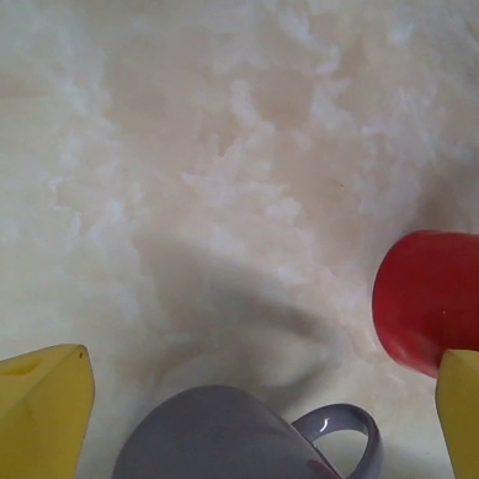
Need to move the gripper away from the purple mug at (209, 442) — which way sideways should it go?
Answer:
right
Would a person carrying the red mug at (454, 299) over to the purple mug at (209, 442) have to move it toward the right or the left side of the photo?
Answer:
left
Should the gripper move down or up in the image to stay away from the purple mug at (209, 442)?
Answer:
up
The red mug at (454, 299) won't move. To reach it, does the purple mug at (209, 442) go up or down in the image?
Answer:
up
